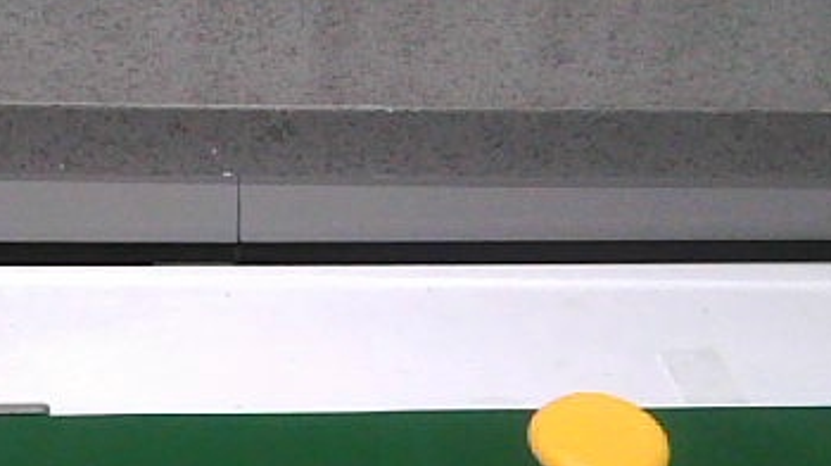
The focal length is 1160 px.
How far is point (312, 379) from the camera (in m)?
0.56
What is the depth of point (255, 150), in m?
0.59
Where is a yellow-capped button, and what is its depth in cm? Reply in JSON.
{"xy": [604, 443], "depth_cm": 33.5}
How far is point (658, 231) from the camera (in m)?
0.64
